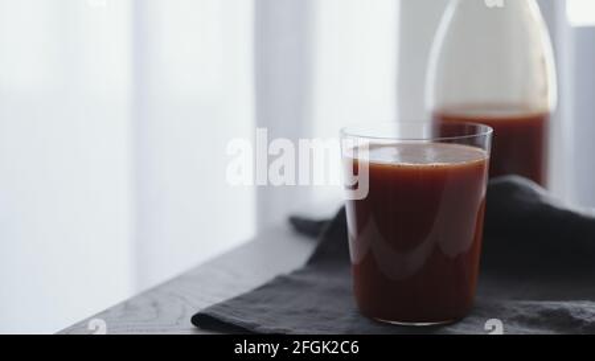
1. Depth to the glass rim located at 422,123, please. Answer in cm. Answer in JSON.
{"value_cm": 82.5}
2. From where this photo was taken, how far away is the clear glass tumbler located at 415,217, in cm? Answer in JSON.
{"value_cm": 75.2}
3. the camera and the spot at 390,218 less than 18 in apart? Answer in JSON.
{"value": false}
